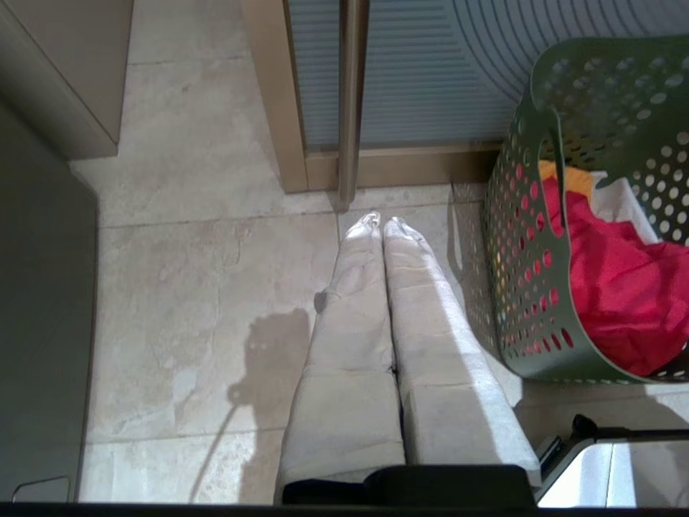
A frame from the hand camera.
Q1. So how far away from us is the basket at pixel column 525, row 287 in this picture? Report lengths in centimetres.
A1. I'd estimate 59.3 cm.

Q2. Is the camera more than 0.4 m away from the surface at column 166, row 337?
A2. yes

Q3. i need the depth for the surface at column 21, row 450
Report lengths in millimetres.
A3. The depth is 568 mm.

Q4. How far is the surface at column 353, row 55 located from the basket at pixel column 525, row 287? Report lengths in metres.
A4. Approximately 0.350 m.

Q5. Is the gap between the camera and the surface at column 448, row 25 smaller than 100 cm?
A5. yes

